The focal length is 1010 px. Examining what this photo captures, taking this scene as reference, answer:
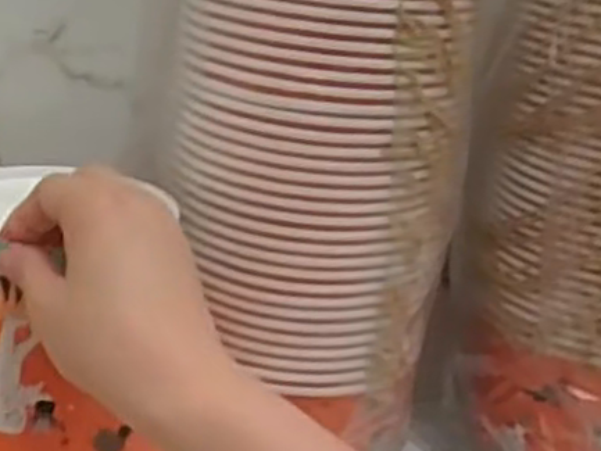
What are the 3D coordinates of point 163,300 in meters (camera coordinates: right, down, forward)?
(-0.053, 0.029, 0.390)

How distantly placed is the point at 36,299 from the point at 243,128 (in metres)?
0.178

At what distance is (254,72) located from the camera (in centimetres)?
53.4

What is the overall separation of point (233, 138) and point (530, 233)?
0.220 meters

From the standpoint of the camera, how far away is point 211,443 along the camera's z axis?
365 mm

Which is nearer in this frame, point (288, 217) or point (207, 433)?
point (207, 433)

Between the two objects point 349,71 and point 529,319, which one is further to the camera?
point 529,319

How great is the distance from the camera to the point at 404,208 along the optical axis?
557 mm

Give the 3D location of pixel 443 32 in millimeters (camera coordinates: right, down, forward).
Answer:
(76, -103, 532)

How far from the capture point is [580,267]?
2.054ft

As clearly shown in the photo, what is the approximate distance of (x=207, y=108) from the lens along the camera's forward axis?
54.4 cm

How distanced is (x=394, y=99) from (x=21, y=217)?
20.2cm

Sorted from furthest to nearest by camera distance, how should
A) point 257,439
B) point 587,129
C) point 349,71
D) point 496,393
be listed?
point 496,393 → point 587,129 → point 349,71 → point 257,439

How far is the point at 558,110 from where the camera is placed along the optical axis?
0.618 m

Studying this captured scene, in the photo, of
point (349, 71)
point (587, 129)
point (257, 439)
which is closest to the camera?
point (257, 439)

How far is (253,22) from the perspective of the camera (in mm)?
528

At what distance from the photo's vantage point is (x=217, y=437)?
0.365 m

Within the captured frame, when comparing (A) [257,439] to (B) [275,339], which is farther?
(B) [275,339]

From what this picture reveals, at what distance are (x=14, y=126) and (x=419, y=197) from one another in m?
0.255

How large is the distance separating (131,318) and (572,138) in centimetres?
34.3

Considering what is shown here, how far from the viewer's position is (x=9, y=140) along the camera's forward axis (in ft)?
2.029

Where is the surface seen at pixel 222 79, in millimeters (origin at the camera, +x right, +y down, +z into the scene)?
(-42, -79, 537)

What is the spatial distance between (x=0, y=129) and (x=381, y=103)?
0.243 meters
